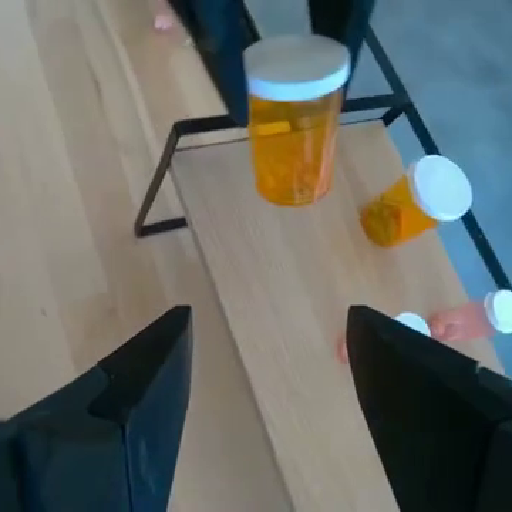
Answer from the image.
Can u tell how long the orange bottle located at (296, 121) is
No need to be exact. Write numbers in words.
Eight centimetres.
Looking at the picture, what's the actual width of the orange bottle located at (296, 121)? No need to be exact. Write numbers in words.
Four centimetres.
What's the camera's distance to the orange bottle located at (296, 121)? No need to be exact. Write numbers in words.
Nineteen centimetres.
Give me the depth of the shelf located at (255, 285). No need to be exact. Write numbers in words.
Thirty centimetres.
